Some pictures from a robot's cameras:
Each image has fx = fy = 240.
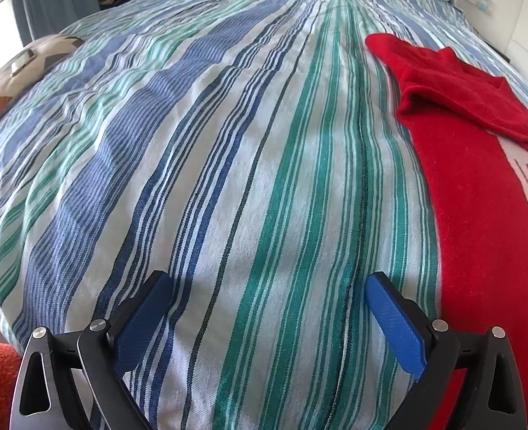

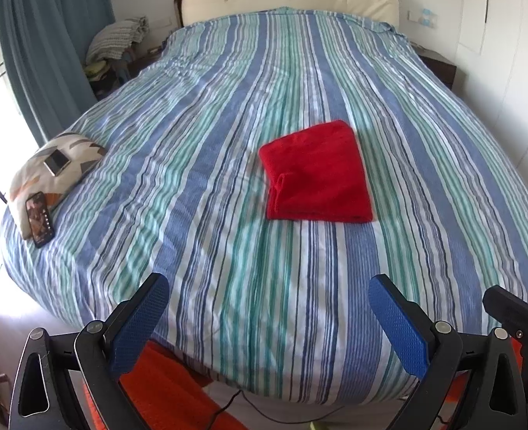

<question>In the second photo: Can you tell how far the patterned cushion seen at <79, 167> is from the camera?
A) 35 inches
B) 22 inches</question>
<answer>B</answer>
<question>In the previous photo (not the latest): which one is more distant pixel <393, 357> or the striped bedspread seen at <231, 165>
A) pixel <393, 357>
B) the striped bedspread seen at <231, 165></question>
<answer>B</answer>
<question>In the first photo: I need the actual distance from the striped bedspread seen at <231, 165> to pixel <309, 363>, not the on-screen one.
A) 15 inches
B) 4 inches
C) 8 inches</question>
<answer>B</answer>
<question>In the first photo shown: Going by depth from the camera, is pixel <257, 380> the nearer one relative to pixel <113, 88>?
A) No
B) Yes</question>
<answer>B</answer>
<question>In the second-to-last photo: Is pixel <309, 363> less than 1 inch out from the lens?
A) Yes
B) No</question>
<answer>B</answer>
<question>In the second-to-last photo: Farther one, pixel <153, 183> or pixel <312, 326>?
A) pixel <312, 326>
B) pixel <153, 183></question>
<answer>B</answer>
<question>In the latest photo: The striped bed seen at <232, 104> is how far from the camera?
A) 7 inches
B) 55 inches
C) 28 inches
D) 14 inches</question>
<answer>C</answer>
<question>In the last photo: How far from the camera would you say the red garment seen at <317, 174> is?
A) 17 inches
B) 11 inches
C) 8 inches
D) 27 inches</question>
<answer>A</answer>
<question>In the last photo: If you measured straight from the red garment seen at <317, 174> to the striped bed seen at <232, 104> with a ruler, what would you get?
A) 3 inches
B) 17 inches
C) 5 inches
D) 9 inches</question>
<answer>B</answer>
